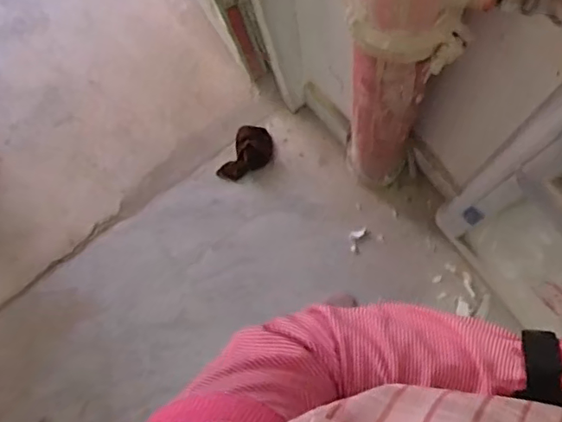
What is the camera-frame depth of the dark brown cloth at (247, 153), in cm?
136.1
